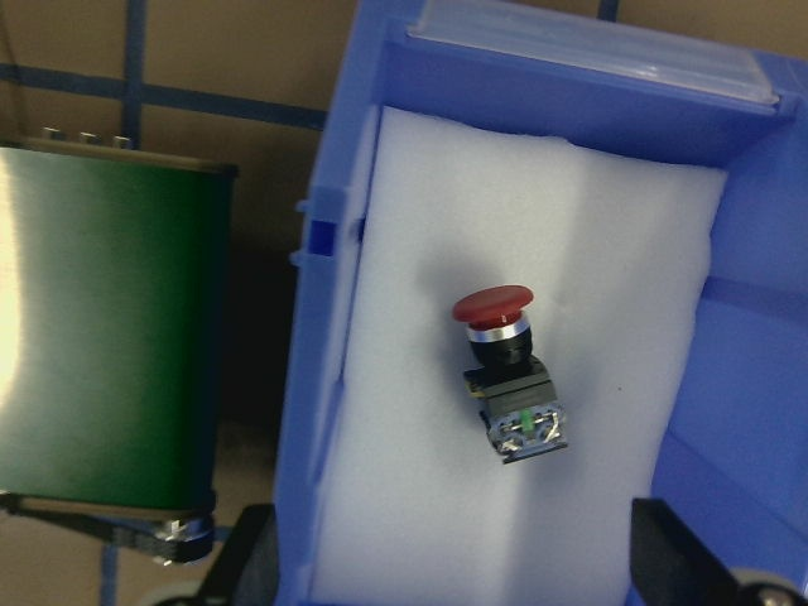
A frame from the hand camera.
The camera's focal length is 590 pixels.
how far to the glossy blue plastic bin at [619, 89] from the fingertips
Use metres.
0.186 metres.
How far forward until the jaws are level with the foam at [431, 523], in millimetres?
142 millimetres.
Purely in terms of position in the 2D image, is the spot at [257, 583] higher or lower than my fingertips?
Lower.
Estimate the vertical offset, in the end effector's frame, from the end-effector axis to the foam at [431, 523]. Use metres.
0.074 metres down.
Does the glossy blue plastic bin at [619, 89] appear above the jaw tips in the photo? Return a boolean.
True.
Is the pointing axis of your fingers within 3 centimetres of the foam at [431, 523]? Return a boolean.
False
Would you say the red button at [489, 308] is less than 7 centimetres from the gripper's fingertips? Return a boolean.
False
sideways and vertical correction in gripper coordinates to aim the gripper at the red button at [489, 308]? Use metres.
0.025 metres right, then 0.044 metres up.
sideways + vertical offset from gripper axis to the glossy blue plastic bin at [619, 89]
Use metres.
0.076 metres right, then 0.137 metres up.
